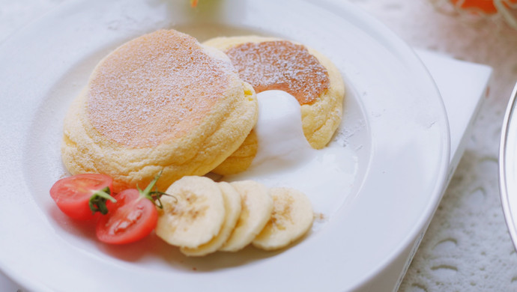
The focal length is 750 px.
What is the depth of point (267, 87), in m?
0.403
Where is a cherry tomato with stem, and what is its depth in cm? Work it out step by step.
Pixel: (129, 216)
Edges: (100, 240), (159, 176)
Span in pixels = √((159 − 100)² + (240 − 176)²) = 87 px
Real span ≈ 4.0 cm
Distance from the camera = focal length × real span ÷ span in pixels = 750 × 4.0 ÷ 87 = 34.5 cm
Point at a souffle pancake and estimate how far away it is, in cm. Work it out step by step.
Pixel: (159, 112)
Edges: (63, 142), (249, 84)
Span in pixels = √((249 − 63)² + (142 − 84)²) = 195 px
Real span ≈ 9.8 cm
Distance from the camera = focal length × real span ÷ span in pixels = 750 × 9.8 ÷ 195 = 37.7 cm
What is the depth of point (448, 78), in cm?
44.5
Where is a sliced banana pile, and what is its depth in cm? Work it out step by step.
Pixel: (231, 216)
Edges: (158, 218), (312, 216)
Span in pixels = √((312 − 158)² + (218 − 216)²) = 154 px
Real span ≈ 7.1 cm
Distance from the camera = focal length × real span ÷ span in pixels = 750 × 7.1 ÷ 154 = 34.6 cm
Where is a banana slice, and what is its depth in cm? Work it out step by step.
Pixel: (226, 225)
Edges: (202, 255), (237, 192)
Span in pixels = √((237 − 202)² + (255 − 192)²) = 72 px
Real span ≈ 3.2 cm
Distance from the camera = focal length × real span ÷ span in pixels = 750 × 3.2 ÷ 72 = 33.3 cm
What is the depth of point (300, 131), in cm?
39.3
